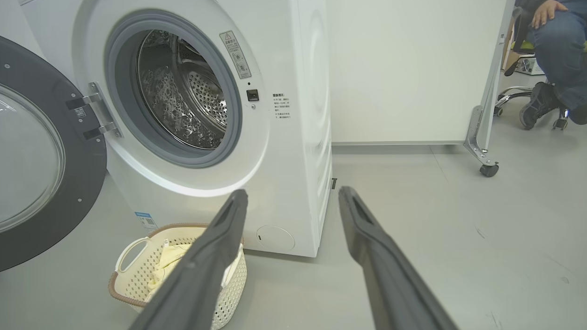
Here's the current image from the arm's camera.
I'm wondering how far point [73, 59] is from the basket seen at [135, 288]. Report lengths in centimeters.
52.9
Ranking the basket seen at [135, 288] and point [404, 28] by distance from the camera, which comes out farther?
point [404, 28]
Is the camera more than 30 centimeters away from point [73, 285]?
Yes
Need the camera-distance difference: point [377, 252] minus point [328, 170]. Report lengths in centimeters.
-74.0
